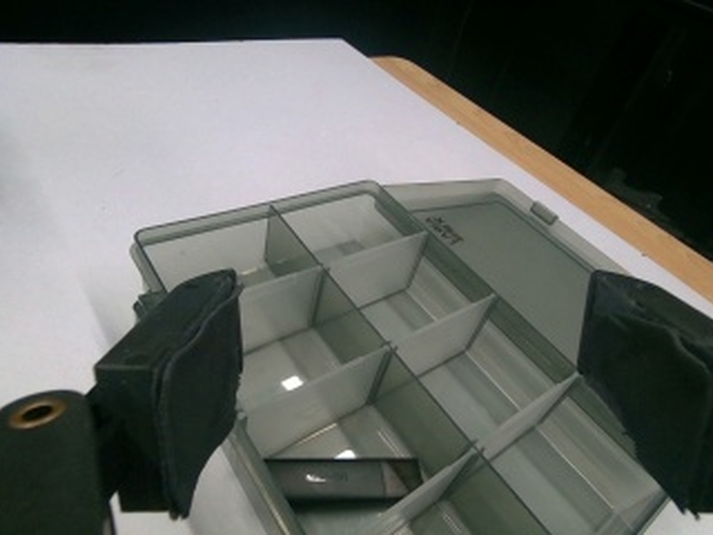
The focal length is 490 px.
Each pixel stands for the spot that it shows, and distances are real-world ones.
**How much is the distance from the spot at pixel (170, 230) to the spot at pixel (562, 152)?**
around 1.514 m

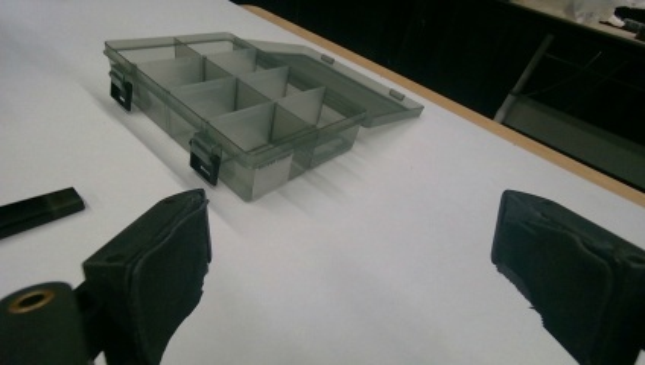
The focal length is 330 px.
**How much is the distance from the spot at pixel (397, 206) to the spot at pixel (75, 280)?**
around 0.211 m

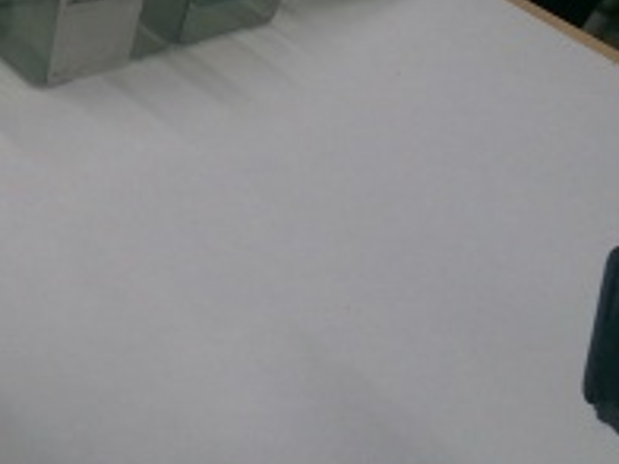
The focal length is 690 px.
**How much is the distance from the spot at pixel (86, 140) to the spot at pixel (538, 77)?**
around 0.251 m

